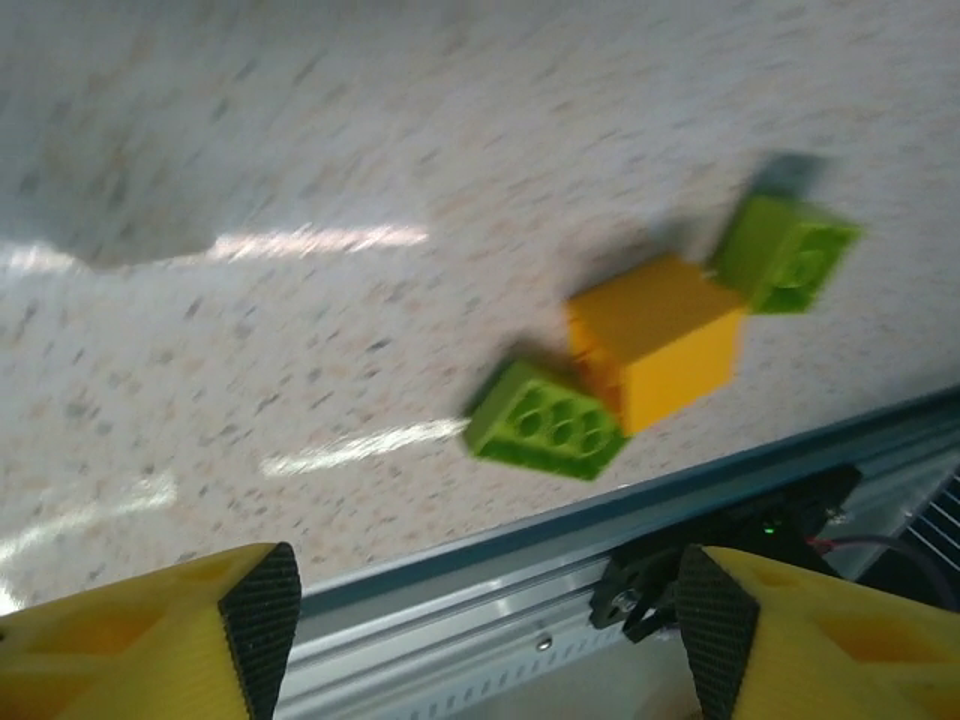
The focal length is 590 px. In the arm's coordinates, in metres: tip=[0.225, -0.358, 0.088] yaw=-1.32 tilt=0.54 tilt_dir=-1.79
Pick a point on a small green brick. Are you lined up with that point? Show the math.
Small green brick: at (783, 255)
Spot straight below the gripper: (347, 326)
Offset right in the image: about 0.122 m
Offset up in the image: about -0.001 m
Image right, in the arm's axes = (cos(yaw), sin(yaw)) = (cos(-1.32), sin(-1.32)) = (0.248, -0.969)
Image up, in the arm's axes = (-sin(yaw), cos(yaw)) = (0.969, 0.248)
Move = offset right * image right + offset up * image up = 0.122 * (0.248, -0.969) + (-0.001) * (0.969, 0.248) = (0.029, -0.118) m
Goal = tip + move = (0.225, -0.358) + (0.029, -0.118) = (0.254, -0.476) m
Distance to move = sqrt(0.029^2 + (-0.118)^2) = 0.122 m
Lined up (within 0.02 m)? 0.122 >= 0.02, so no
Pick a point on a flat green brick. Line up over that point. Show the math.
Flat green brick: at (548, 425)
Spot straight below the gripper: (347, 326)
Offset right in the image: about 0.054 m
Offset up in the image: about -0.051 m
Image right, in the arm's axes = (cos(yaw), sin(yaw)) = (cos(-1.32), sin(-1.32)) = (0.248, -0.969)
Image up, in the arm's axes = (-sin(yaw), cos(yaw)) = (0.969, 0.248)
Move = offset right * image right + offset up * image up = 0.054 * (0.248, -0.969) + (-0.051) * (0.969, 0.248) = (-0.036, -0.065) m
Goal = tip + move = (0.225, -0.358) + (-0.036, -0.065) = (0.189, -0.423) m
Distance to move = sqrt((-0.036)^2 + (-0.065)^2) = 0.074 m
Lined up to begin with (within 0.02 m)? 0.074 >= 0.02, so no
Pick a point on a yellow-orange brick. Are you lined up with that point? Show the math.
Yellow-orange brick: at (654, 341)
Spot straight below the gripper: (347, 326)
Offset right in the image: about 0.072 m
Offset up in the image: about -0.011 m
Image right, in the arm's axes = (cos(yaw), sin(yaw)) = (cos(-1.32), sin(-1.32)) = (0.248, -0.969)
Image up, in the arm's axes = (-sin(yaw), cos(yaw)) = (0.969, 0.248)
Move = offset right * image right + offset up * image up = 0.072 * (0.248, -0.969) + (-0.011) * (0.969, 0.248) = (0.007, -0.072) m
Goal = tip + move = (0.225, -0.358) + (0.007, -0.072) = (0.232, -0.430) m
Distance to move = sqrt(0.007^2 + (-0.072)^2) = 0.072 m
Lined up (within 0.02 m)? 0.072 >= 0.02, so no
